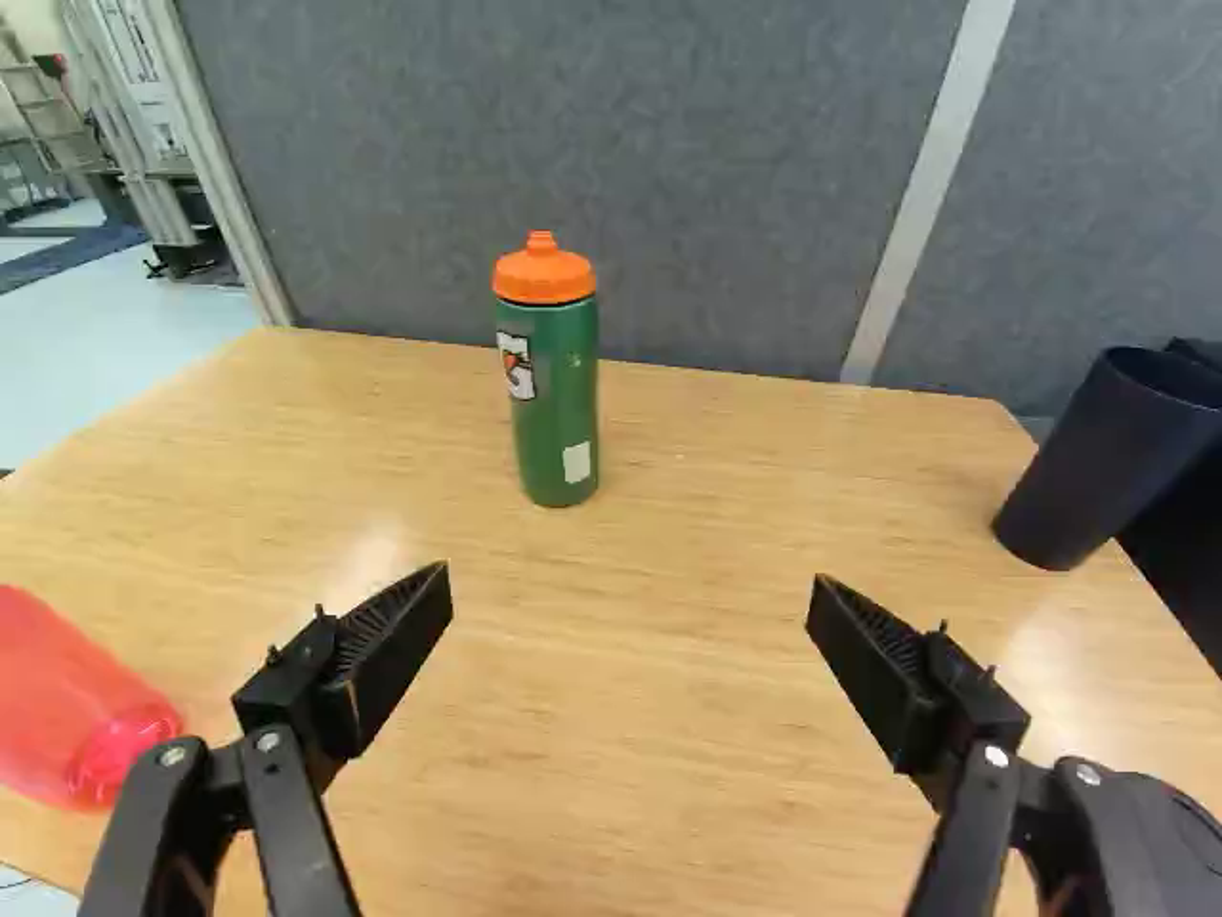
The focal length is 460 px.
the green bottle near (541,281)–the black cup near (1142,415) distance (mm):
409
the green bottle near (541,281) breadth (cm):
6.8
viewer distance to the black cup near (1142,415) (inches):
11.6
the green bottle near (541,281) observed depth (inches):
11.7
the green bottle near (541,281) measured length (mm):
219
